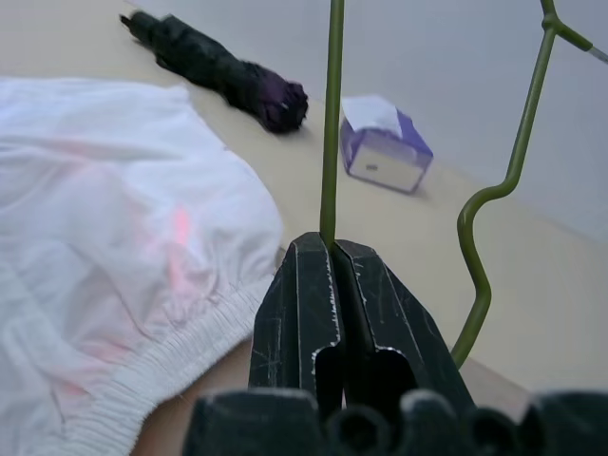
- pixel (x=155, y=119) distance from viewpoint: 38.4 centimeters
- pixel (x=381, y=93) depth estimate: 57.5 centimeters
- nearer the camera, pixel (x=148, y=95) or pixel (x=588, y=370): Pixel (x=588, y=370)
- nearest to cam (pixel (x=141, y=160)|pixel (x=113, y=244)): Pixel (x=113, y=244)
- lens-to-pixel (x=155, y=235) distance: 24.3 centimeters
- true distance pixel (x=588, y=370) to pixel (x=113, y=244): 37.9 centimeters
